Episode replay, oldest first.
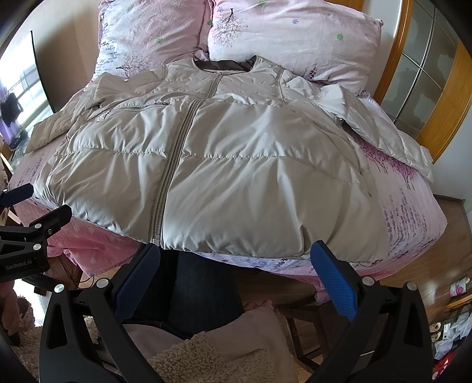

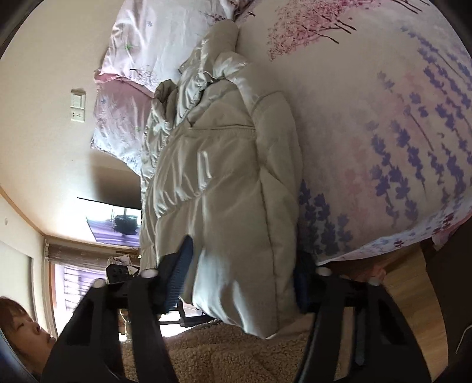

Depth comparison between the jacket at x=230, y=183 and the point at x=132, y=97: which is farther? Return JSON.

{"value": "point at x=132, y=97"}

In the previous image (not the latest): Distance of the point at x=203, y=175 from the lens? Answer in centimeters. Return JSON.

{"value_cm": 15}

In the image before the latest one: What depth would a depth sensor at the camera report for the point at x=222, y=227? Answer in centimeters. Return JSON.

{"value_cm": 13}

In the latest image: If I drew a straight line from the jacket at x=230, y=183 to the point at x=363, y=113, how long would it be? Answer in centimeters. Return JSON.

{"value_cm": 10}

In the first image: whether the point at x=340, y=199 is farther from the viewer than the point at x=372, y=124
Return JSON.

{"value": false}

